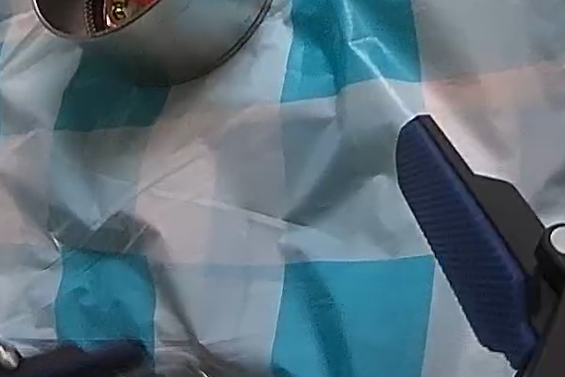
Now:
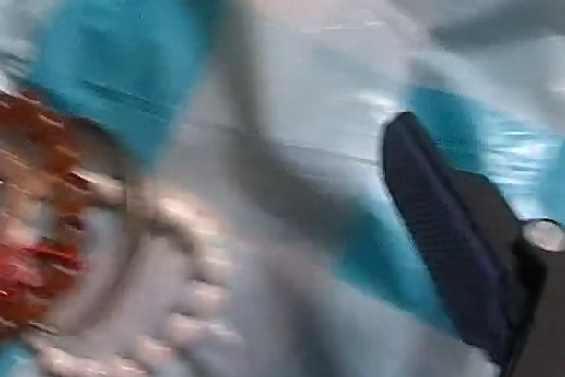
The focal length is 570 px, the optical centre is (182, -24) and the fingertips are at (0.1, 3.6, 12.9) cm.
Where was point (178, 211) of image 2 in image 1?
out of view
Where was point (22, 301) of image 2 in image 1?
out of view
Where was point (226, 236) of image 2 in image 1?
out of view
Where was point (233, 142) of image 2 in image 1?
[188, 349]
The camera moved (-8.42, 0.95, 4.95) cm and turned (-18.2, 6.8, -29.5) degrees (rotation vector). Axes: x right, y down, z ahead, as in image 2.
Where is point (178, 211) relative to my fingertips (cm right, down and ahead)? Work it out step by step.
In image 1: out of view, so can't triangulate
Depth ≈ 14.2 cm
Right of the camera ≈ -0.1 cm
Down from the camera ≈ 6.2 cm
Offset = (right, down, depth) − fingertips = (-0.1, 6.2, 14.2) − (0.1, 3.6, 12.9) = (-0.2, 2.6, 1.3) cm
Between the fingers? no
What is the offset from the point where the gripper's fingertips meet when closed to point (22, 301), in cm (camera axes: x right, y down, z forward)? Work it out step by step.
In image 1: out of view, so can't triangulate
Depth ≈ 13.3 cm
Right of the camera ≈ -4.4 cm
Down from the camera ≈ 8.9 cm
Offset = (right, down, depth) − fingertips = (-4.4, 8.9, 13.3) − (0.1, 3.6, 12.9) = (-4.5, 5.3, 0.4) cm
Between the fingers? no
